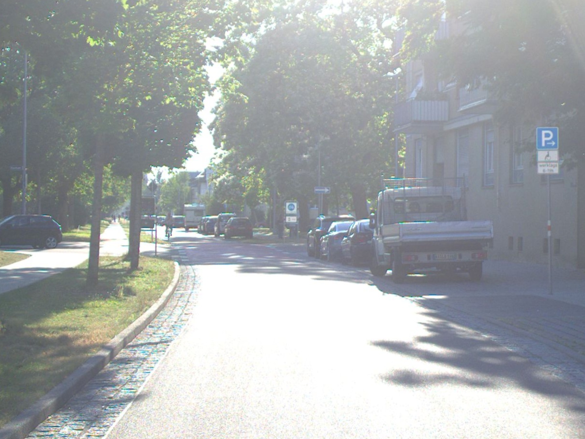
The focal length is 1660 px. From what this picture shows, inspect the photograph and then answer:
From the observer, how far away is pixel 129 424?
1305 centimetres

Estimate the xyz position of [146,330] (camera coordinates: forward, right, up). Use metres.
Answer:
(21.23, -1.86, -1.40)

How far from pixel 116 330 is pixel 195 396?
6.83 metres

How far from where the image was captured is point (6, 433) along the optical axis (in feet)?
39.3

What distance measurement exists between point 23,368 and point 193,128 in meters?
24.2

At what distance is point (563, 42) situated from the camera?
37028mm

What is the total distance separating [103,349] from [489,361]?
13.7 ft

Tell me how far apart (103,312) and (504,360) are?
8.79 meters

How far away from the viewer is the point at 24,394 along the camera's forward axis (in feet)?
47.1

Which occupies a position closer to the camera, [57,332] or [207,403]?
[207,403]

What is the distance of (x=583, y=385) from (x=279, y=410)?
361 cm

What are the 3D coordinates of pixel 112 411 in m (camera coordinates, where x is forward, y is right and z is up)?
(13.87, -1.50, -1.59)

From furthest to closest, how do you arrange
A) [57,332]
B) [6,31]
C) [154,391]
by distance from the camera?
[57,332], [6,31], [154,391]

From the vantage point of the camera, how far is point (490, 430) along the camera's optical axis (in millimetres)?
12564

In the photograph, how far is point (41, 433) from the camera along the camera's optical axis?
39.4 feet

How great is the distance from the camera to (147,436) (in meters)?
12.3

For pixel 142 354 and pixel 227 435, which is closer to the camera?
pixel 227 435

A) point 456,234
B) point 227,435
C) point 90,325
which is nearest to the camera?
point 227,435

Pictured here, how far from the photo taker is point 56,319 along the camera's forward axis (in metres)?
23.4

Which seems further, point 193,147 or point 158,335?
point 193,147

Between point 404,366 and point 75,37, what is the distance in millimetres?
4766

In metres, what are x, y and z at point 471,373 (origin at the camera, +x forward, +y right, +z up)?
(16.42, 1.77, -1.52)

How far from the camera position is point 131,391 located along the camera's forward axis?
50.2 feet
